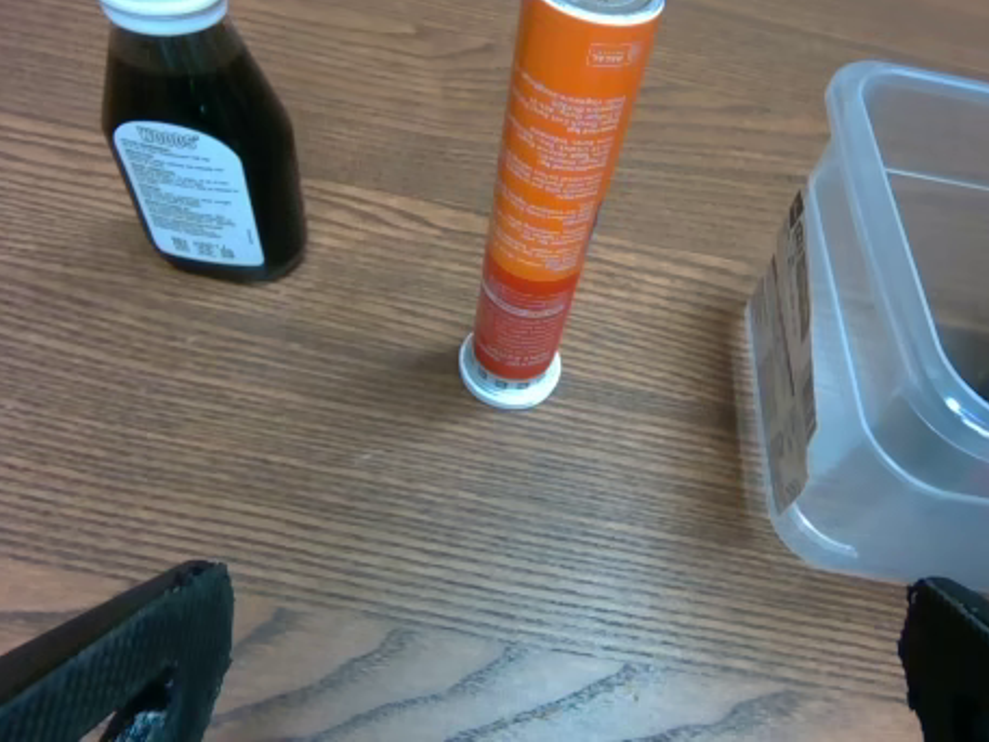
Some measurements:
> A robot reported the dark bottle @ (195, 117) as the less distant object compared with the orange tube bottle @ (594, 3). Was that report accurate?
no
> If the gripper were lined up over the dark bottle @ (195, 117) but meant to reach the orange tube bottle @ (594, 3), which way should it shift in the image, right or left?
right
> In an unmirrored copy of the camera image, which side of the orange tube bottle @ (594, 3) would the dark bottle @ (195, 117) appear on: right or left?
left
